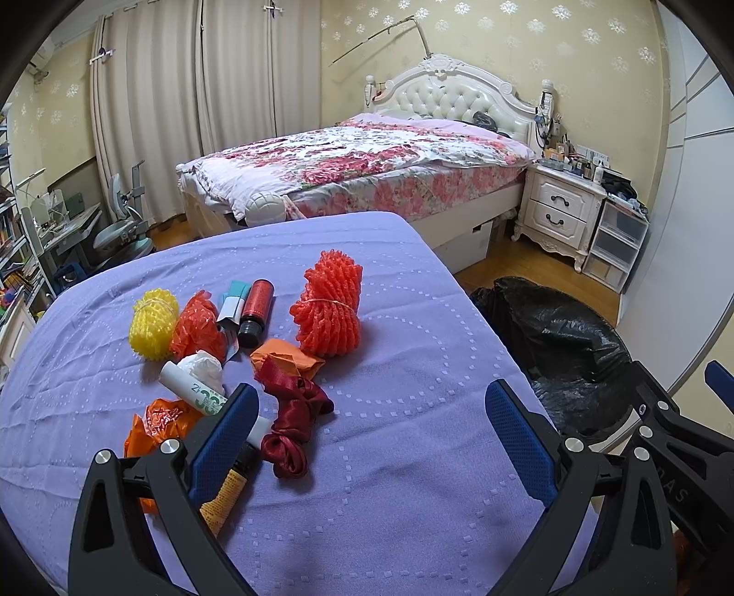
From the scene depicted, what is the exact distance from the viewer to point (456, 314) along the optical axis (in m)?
0.24

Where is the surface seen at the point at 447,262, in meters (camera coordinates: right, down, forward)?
(0.373, -0.223, 1.318)

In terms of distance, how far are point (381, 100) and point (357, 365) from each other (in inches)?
117.95

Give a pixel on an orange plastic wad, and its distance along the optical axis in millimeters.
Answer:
(197,327), 186 millimeters

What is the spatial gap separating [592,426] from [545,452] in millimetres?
359

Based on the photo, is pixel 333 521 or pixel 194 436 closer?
pixel 194 436

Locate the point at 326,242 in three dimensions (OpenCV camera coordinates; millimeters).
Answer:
(-57, -85, 358)

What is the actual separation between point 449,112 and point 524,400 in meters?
2.46

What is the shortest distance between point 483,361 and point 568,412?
0.892 feet

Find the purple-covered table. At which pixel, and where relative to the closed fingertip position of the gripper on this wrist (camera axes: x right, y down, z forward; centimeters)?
[412, 459], offset (2.5, 5.6, 2.1)

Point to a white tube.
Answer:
(193, 390)

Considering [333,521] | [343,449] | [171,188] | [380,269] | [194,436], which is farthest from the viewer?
[171,188]

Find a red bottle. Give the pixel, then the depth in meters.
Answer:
(254, 305), 0.238 meters

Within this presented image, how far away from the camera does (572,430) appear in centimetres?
30.4

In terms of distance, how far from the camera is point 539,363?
39.3 cm

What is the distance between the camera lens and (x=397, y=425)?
169 millimetres

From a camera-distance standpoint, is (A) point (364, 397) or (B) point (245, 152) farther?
(B) point (245, 152)

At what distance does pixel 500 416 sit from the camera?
99 millimetres

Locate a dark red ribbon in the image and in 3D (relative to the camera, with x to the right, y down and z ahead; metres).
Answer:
[292,412], at (-0.046, 0.062, 0.154)

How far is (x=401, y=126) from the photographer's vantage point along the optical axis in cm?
180.8

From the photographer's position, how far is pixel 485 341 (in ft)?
0.72

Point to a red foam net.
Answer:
(329,311)

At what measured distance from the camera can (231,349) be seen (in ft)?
0.70
